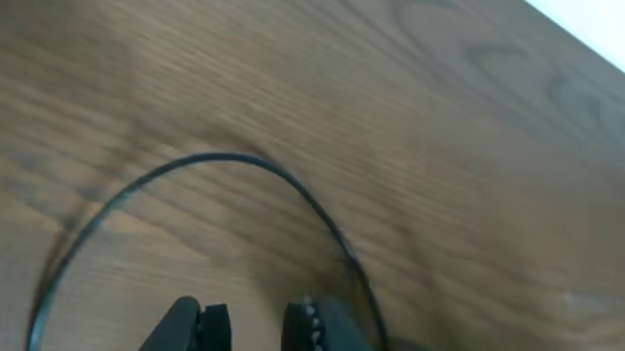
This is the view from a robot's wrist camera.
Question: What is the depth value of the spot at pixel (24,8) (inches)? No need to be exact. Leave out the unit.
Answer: 12

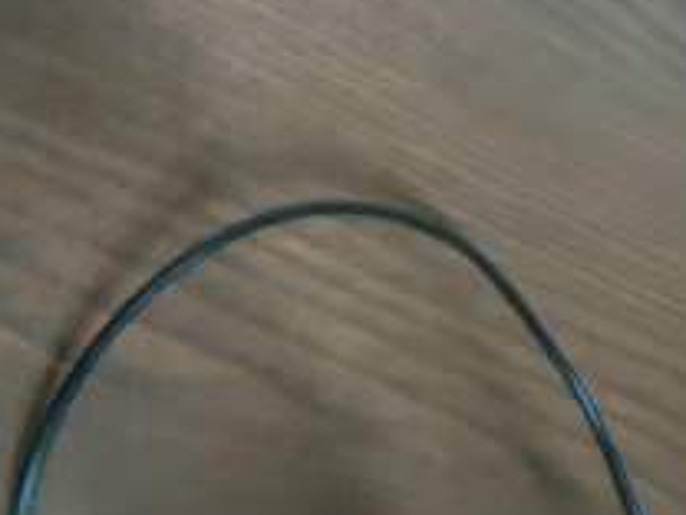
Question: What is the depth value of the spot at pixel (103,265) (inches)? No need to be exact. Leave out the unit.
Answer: 13

